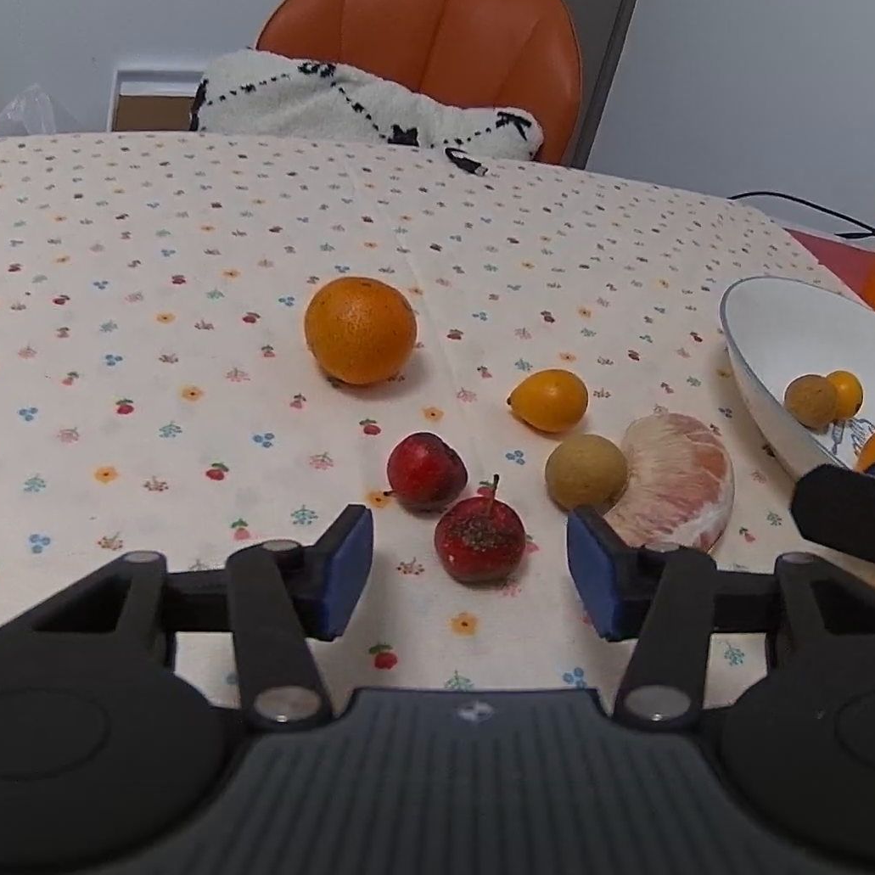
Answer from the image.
### Determine whether the small dark-red stemmed fruit seen at 481,535 is narrower than 4 cm.
Yes

### Compare the depth of the white plate and the small dark-red stemmed fruit seen at 481,535; which is closer to the camera? Use a full sentence.
Comparing the white plate and the small dark-red stemmed fruit seen at 481,535, the smaller distance from the camera belongs to the small dark-red stemmed fruit.

